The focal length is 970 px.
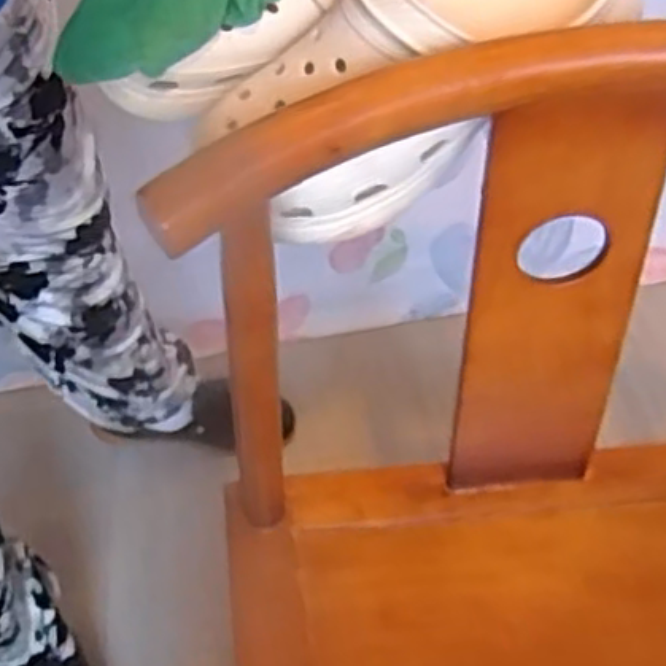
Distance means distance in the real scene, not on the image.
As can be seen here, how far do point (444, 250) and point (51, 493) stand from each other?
52.4cm

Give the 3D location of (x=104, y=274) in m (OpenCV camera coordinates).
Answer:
(-0.194, -0.050, 0.799)

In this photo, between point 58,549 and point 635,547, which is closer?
point 635,547

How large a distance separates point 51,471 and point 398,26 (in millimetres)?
721

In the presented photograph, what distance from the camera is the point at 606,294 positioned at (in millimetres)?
542

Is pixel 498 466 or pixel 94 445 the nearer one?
pixel 498 466

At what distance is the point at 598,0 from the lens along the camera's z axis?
1.543ft

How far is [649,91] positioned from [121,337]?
21.81 inches

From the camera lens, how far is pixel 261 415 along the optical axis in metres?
0.55

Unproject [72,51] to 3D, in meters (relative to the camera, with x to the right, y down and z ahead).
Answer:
(-0.140, -0.151, 0.492)

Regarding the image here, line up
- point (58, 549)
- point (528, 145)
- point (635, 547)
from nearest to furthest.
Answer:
point (528, 145)
point (635, 547)
point (58, 549)

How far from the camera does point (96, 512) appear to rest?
102.3 centimetres

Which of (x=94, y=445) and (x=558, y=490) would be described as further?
(x=94, y=445)

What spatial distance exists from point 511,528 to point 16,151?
15.68 inches

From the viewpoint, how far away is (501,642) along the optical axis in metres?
0.60

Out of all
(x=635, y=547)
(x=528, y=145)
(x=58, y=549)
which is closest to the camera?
(x=528, y=145)

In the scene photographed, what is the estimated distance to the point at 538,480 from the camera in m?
0.66

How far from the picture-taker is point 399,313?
3.917 ft

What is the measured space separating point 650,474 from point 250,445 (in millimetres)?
263

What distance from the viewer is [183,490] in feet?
3.51

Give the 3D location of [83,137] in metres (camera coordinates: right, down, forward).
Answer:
(-0.184, -0.144, 0.682)

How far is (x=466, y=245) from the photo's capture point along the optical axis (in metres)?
1.17

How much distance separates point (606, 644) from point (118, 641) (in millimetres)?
523
